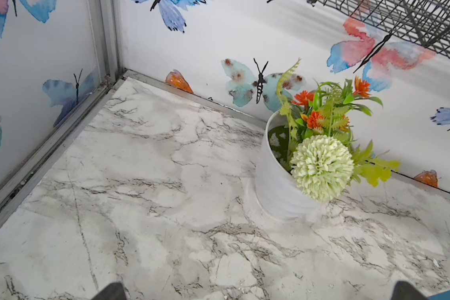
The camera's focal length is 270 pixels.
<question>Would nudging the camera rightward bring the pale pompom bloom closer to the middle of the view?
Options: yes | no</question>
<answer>yes</answer>
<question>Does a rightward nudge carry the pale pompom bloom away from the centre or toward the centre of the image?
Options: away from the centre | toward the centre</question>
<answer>away from the centre</answer>
